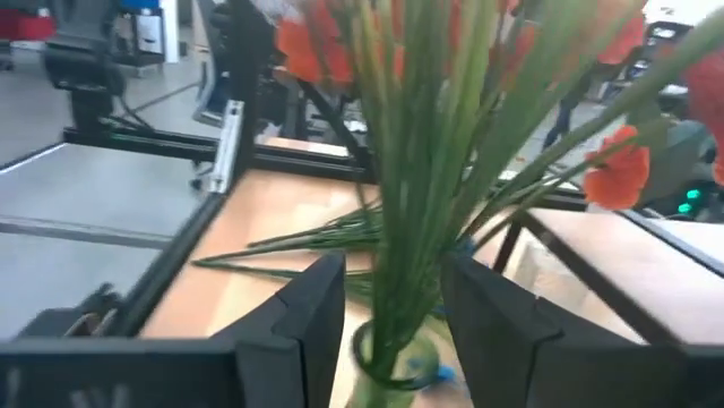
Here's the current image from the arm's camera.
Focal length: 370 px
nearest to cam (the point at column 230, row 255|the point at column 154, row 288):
point at column 154, row 288
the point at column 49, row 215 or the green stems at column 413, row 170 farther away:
point at column 49, row 215
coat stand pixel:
No coat stand in view.
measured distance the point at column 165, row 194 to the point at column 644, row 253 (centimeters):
230.7
